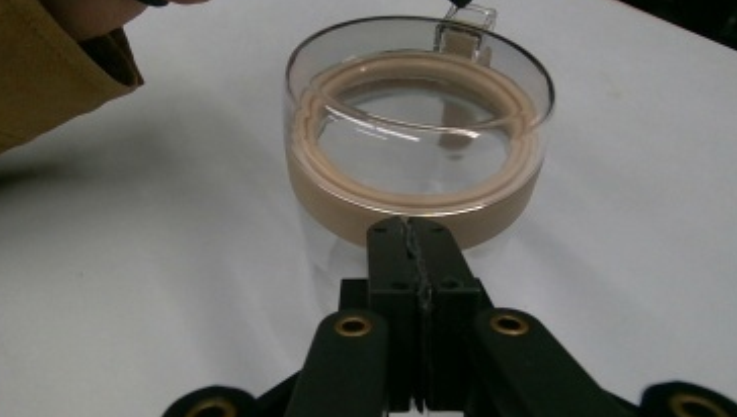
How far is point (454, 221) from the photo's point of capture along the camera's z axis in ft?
0.35

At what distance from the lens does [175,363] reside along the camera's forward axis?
17.9 centimetres

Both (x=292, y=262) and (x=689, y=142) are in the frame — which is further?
(x=689, y=142)

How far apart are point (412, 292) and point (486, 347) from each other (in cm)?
1.7

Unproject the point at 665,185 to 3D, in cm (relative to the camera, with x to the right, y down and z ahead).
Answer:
(16.8, -1.3, 24.8)

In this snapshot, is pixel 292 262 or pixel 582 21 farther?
pixel 582 21

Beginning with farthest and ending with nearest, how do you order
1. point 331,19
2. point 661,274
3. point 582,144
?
point 331,19 → point 582,144 → point 661,274

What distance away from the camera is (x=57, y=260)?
0.691ft

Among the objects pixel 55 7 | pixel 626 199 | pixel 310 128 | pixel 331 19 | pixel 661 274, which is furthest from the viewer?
pixel 331 19

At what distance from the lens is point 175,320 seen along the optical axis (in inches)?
7.52

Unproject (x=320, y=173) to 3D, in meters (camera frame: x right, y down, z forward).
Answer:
(-0.013, -0.010, 0.121)

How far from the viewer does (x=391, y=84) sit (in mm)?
157

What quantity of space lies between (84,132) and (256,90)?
0.355 feet

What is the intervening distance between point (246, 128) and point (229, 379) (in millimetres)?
156

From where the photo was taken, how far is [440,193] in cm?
10.4

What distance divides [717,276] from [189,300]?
24.9cm

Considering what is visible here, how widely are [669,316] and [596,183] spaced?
0.270 ft

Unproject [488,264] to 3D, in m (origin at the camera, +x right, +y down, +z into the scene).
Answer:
(0.058, 0.027, 0.212)

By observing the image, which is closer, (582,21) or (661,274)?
(661,274)

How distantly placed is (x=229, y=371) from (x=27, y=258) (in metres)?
0.12

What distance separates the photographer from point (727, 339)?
0.19 m

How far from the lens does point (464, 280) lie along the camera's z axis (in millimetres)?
77

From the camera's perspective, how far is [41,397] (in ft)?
0.56
